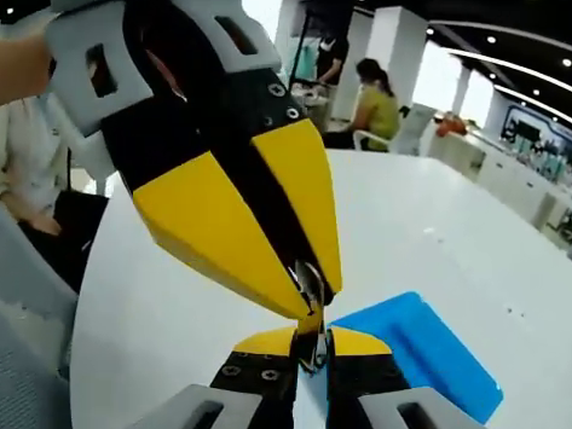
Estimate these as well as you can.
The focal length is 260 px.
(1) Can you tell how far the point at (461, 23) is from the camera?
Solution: 89.7 inches
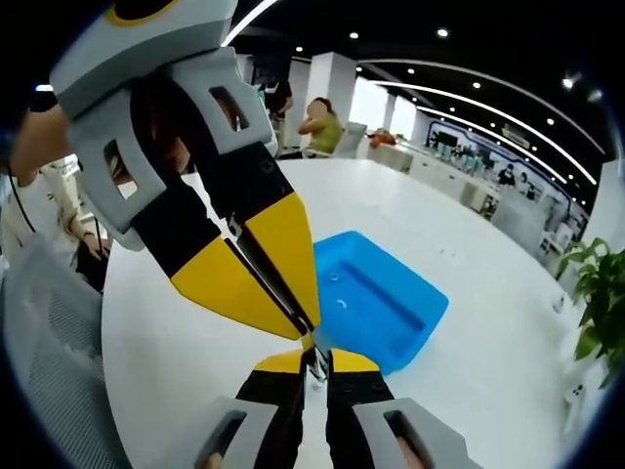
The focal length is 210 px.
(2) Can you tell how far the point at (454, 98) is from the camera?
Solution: 116.5 inches
